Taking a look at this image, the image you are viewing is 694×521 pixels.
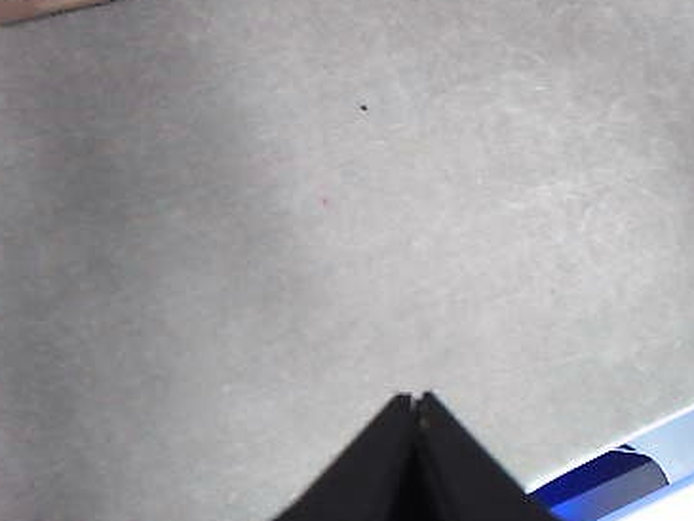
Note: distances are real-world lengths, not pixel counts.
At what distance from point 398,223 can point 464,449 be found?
279mm

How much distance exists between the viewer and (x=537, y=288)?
0.387 m

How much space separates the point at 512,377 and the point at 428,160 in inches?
4.15

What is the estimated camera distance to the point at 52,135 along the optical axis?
1.222ft

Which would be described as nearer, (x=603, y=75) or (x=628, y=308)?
(x=628, y=308)

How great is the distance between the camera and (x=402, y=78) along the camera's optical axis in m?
0.404

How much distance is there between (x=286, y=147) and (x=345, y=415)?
0.397 ft

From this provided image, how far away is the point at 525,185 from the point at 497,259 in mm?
40

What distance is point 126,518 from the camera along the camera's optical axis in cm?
33.7

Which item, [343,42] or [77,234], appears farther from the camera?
[343,42]

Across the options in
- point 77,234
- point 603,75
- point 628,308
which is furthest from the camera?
point 603,75

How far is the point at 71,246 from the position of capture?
362 mm

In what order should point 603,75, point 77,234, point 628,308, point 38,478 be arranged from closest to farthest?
point 38,478, point 77,234, point 628,308, point 603,75

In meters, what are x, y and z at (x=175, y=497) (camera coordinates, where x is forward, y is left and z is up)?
(0.342, 0.066, -0.091)

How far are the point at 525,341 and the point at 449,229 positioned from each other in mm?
61

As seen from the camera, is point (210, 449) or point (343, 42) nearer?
point (210, 449)

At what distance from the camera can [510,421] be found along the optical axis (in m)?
0.368

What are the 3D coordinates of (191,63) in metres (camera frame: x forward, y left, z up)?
(0.390, 0.069, 0.088)

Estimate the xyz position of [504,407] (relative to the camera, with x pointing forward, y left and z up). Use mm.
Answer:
(369, -68, -64)

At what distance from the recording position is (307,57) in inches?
15.72

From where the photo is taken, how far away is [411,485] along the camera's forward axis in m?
0.110

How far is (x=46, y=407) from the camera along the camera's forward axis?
0.344m

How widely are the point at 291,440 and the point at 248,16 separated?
0.631 feet
